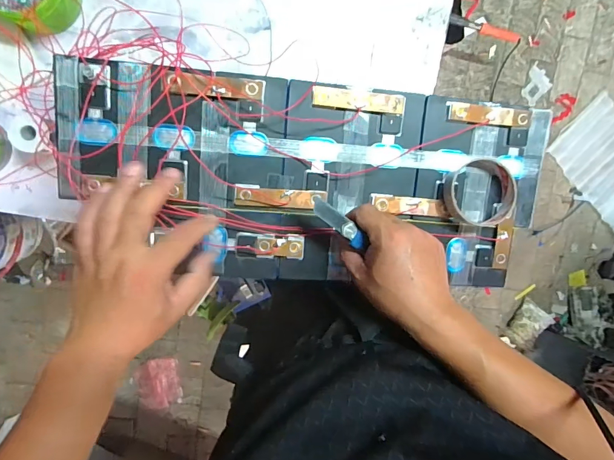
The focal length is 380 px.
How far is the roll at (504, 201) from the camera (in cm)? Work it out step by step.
Opposite edges: (442, 192), (516, 192)
True size ≈ 8.9 cm
Apparent size = 516 − 442 = 74 px
Depth = focal length × true size / apparent size = 380 × 8.9 / 74 = 45.7 cm
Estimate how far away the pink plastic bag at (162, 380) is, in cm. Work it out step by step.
Opposite edges: (159, 358), (159, 410)
True size ≈ 19.2 cm
Apparent size = 410 − 358 = 52 px
Depth = focal length × true size / apparent size = 380 × 19.2 / 52 = 140.3 cm
